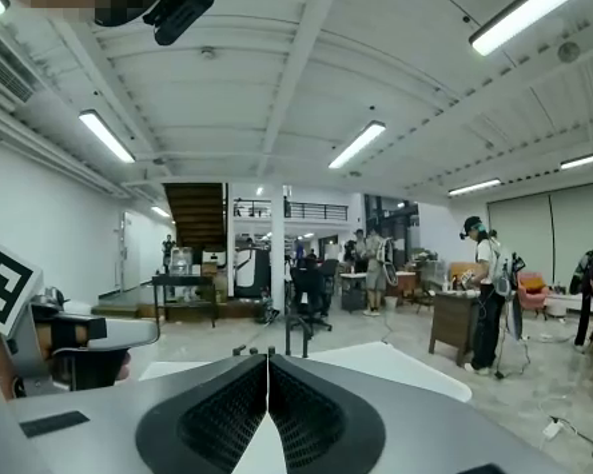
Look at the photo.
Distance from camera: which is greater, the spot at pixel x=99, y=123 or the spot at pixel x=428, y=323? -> spot at pixel x=428, y=323
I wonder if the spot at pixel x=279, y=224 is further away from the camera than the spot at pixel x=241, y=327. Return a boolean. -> True
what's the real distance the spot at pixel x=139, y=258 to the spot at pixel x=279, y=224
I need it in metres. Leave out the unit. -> 4.03
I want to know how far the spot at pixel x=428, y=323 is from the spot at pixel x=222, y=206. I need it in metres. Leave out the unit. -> 4.73
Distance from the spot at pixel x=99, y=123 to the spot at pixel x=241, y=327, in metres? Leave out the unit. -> 3.20
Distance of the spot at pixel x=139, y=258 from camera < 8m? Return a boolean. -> True
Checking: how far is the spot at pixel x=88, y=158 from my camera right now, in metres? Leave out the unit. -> 2.21
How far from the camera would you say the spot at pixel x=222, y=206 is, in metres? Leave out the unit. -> 4.43
